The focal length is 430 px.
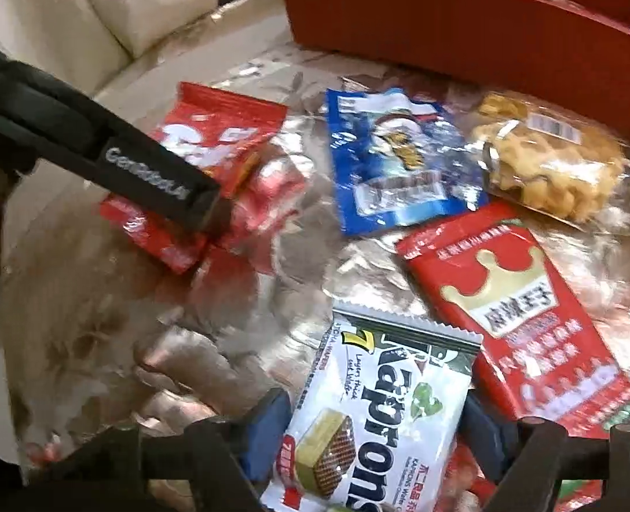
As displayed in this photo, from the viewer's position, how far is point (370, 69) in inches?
10.30

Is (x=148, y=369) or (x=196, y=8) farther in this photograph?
(x=196, y=8)

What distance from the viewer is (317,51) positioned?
281mm

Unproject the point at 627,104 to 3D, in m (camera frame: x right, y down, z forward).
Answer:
(0.165, -0.088, 0.178)

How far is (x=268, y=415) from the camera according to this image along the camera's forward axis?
0.368 feet

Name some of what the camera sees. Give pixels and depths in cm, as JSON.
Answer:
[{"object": "blue packet", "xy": [391, 157], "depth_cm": 20.2}, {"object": "red crown packet", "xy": [513, 312], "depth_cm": 16.3}]

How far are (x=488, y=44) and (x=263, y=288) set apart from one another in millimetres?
178

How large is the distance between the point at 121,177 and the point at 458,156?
15.1 cm

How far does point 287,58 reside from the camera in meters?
0.282

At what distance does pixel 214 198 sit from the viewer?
0.144 metres

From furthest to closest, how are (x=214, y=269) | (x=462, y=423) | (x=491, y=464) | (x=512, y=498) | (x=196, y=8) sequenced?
(x=196, y=8)
(x=214, y=269)
(x=462, y=423)
(x=491, y=464)
(x=512, y=498)

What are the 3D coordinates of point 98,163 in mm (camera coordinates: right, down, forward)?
(-61, -27, 108)

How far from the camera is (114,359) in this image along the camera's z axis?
191 mm

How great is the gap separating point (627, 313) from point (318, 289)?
0.476 ft

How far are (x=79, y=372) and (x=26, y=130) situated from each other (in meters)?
0.146

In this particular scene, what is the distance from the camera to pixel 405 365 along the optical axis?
0.432ft

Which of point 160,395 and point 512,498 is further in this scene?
point 160,395

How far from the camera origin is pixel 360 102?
0.229m
